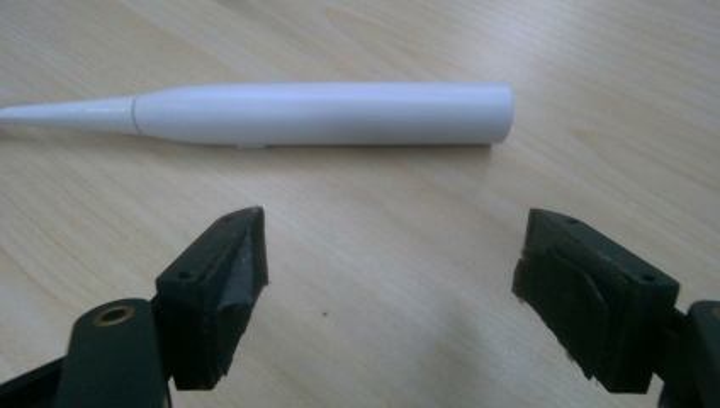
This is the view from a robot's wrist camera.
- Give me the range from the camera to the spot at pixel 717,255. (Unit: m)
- Looks like 0.148 metres.
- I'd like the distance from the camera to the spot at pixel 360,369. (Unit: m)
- I'd say 0.119 metres.
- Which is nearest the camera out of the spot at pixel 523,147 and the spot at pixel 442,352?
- It looks like the spot at pixel 442,352 is nearer.
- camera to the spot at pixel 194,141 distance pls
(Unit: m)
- 0.152 metres or so.
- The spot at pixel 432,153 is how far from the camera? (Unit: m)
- It's roughly 0.162 metres from the lens.
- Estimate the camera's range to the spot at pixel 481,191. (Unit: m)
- Approximately 0.155 metres.
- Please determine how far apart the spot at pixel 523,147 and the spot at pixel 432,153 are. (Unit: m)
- Close to 0.043 metres.
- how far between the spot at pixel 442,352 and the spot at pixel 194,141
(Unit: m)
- approx 0.125 metres
